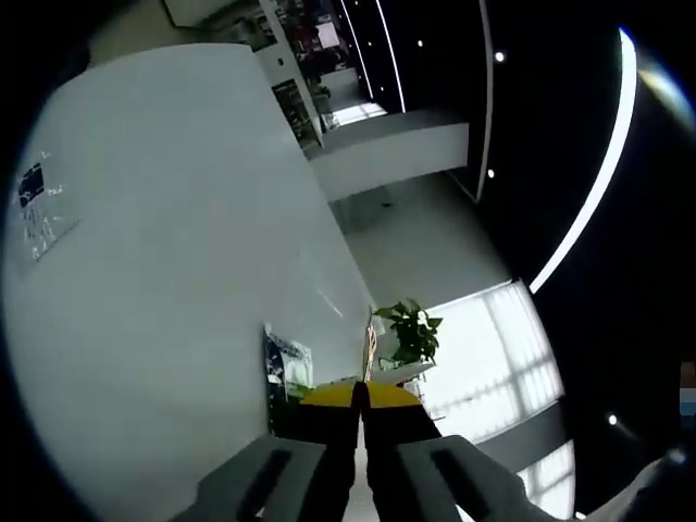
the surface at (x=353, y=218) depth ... 341 cm
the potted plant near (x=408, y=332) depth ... 114 cm
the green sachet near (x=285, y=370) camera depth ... 24 cm
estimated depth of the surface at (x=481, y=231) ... 293 cm
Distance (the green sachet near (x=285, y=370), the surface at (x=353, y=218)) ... 332 cm
